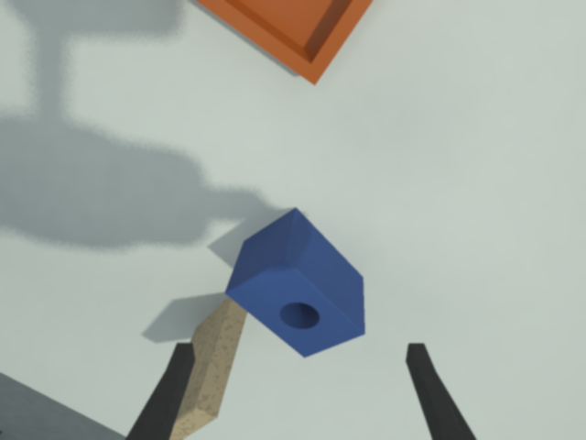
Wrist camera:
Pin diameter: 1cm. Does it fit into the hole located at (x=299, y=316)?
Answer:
yep
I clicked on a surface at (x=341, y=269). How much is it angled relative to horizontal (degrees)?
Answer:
90
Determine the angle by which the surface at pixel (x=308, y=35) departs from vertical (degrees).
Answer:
90
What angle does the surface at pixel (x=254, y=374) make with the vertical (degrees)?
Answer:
90
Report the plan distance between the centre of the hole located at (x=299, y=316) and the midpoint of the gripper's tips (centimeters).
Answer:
4
